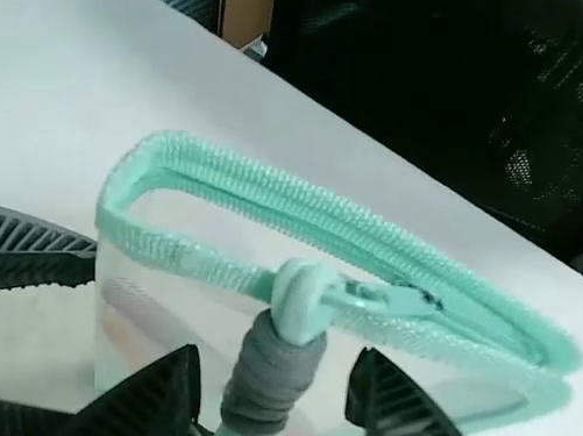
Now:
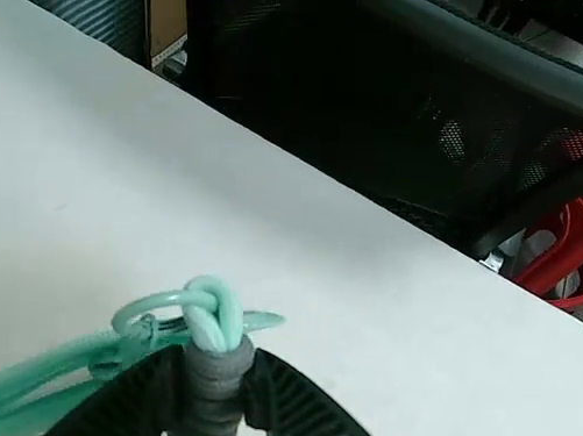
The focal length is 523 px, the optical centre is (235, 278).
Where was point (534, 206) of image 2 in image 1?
out of view
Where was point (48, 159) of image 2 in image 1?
[137, 126]
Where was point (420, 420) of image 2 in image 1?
out of view
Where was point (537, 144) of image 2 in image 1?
out of view
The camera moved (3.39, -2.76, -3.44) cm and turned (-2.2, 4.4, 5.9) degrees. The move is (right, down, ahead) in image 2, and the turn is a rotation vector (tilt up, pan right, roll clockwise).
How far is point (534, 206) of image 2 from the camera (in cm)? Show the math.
Same point in image 1: out of view, so can't triangulate
Depth ≈ 50.5 cm
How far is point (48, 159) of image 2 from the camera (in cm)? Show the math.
Same point in image 1: (137, 126)
Lens distortion: small
Without the rotation = (137, 126) rotated by (2.2, -4.4, -5.9) degrees = (77, 114)
Shift in y = 114 - 159 = -45 px
Pixels from centre = 114 - 278 = -164 px
Depth = (focal length * move down - pixels from centre * move ahead) / shift = (523 * (-2.76) - (-164) * (-3.44)) / (-45) = (-1443.48 - 564.16) / (-45) = -2007.64 / (-45) = 44.6 cm
